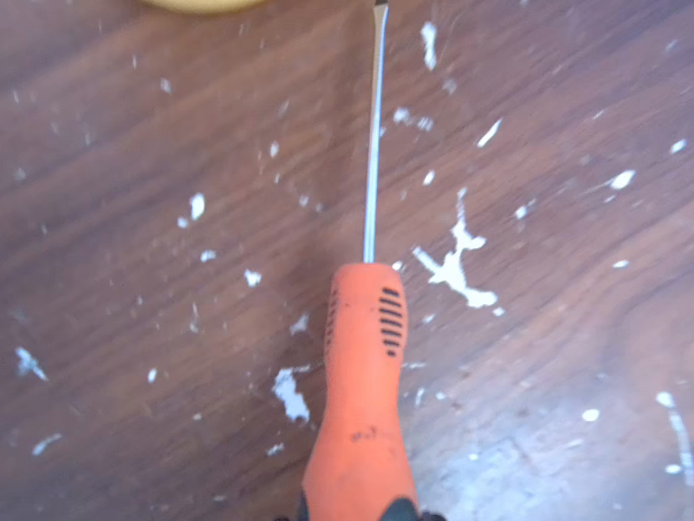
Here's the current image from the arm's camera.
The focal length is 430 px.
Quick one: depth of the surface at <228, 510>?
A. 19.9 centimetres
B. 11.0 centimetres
B
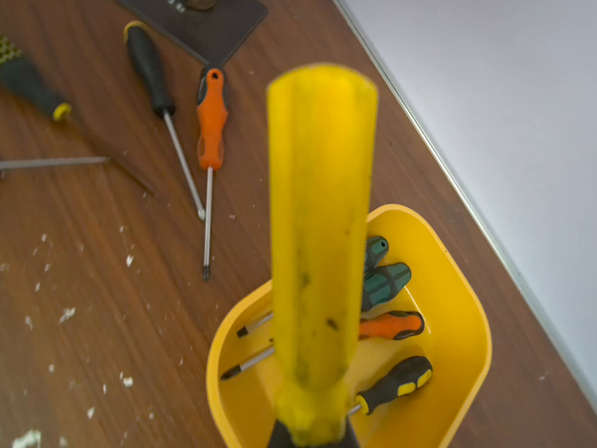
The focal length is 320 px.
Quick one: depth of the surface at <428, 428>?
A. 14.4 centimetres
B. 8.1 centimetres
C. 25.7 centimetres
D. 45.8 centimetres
C
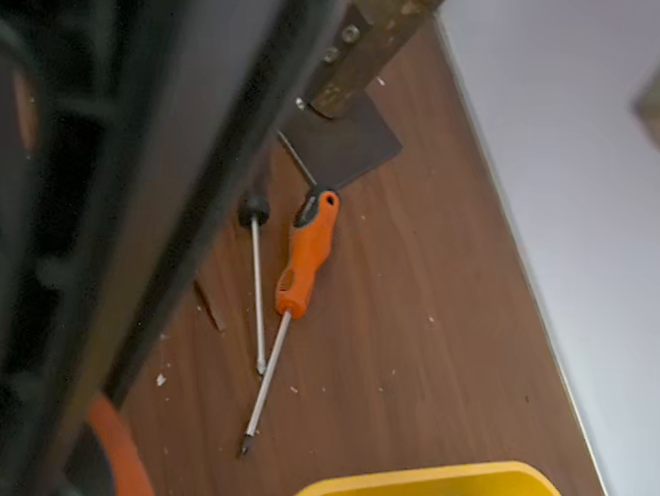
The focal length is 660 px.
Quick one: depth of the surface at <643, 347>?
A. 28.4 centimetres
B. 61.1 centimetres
B
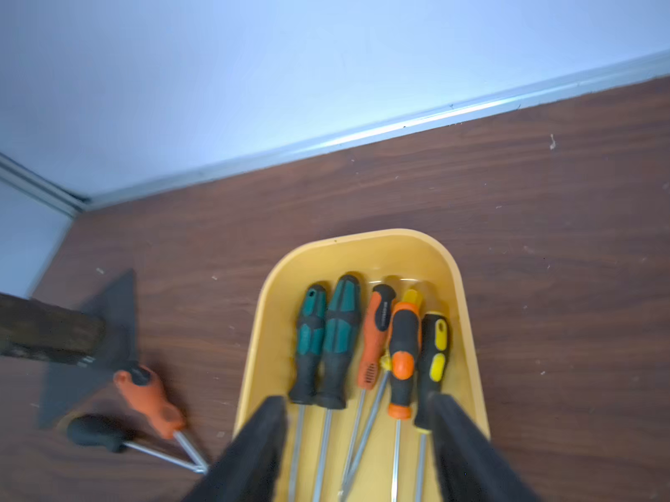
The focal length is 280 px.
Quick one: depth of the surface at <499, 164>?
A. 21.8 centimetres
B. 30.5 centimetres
B
